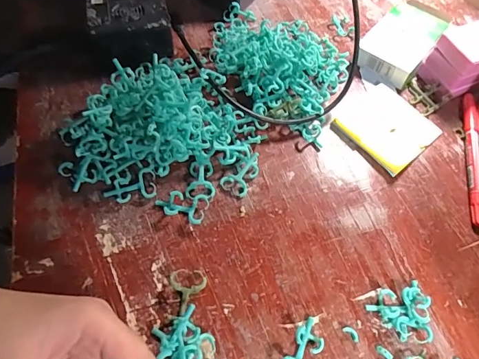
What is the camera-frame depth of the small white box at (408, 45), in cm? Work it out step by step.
Edge pixels: (427, 7), (370, 82)
Actual span across the view ≈ 10.3 cm
Apparent span = √((427 − 370)² + (82 − 7)²) = 94 px
Focal length ≈ 380 px
Distance = focal length × actual span / apparent span = 380 × 10.3 / 94 = 41.6 cm
